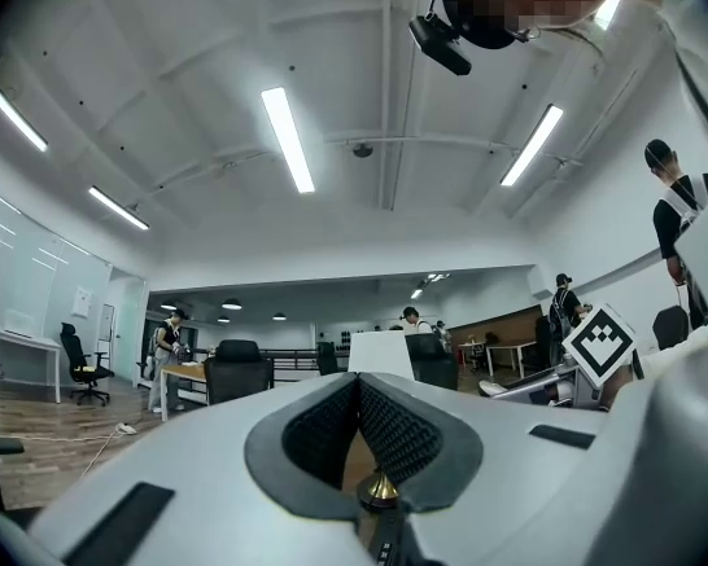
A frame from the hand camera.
* **range to point x=323, y=113 (m):** 1.97
* **measured distance point x=323, y=113 to point x=248, y=317 (m):** 5.56
* **point x=317, y=174 camera distance (m):** 2.93
* **depth to point x=484, y=360 (m):** 4.95
* **distance camera to point x=248, y=317 (m):** 5.54
* **point x=287, y=229 to point x=331, y=118 depth separation (m):** 1.47
* **point x=355, y=154 camera distance (m):** 1.76
* **true distance point x=287, y=229 to point x=331, y=118 (m):** 2.08
